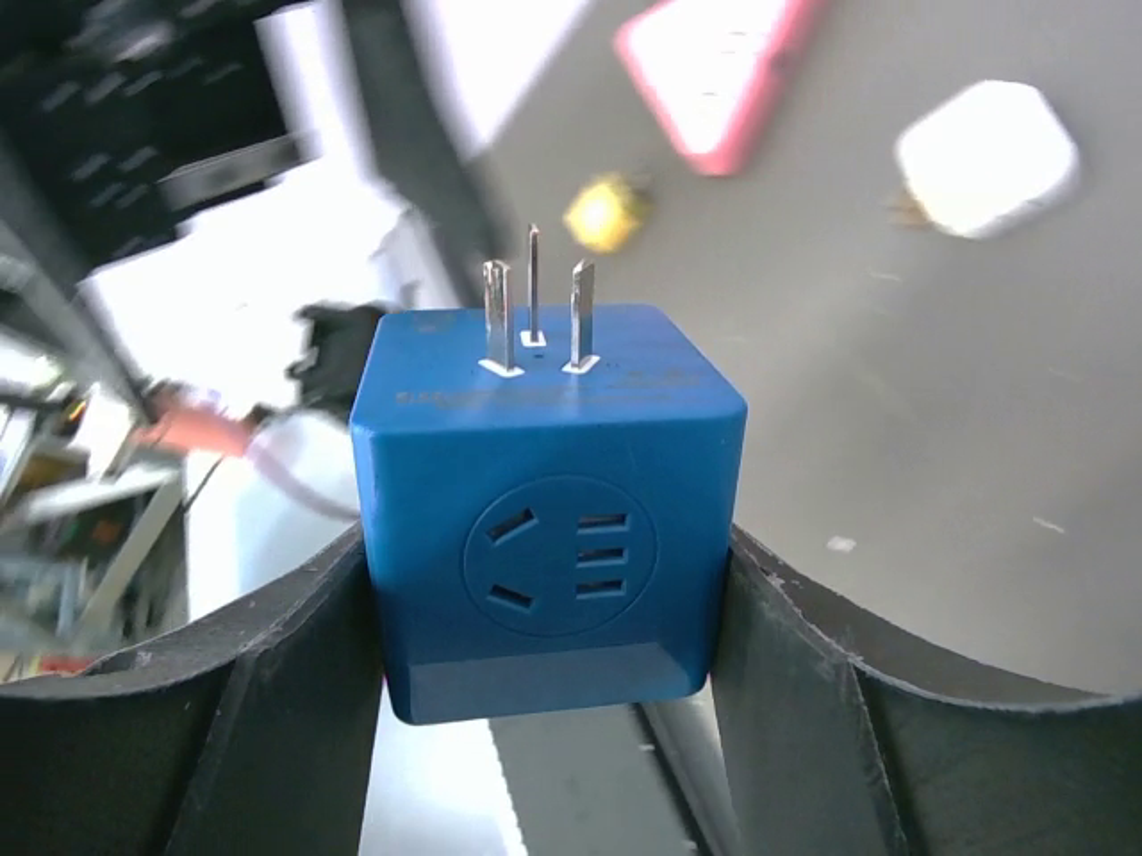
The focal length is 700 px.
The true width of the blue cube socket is 2.3 inches.
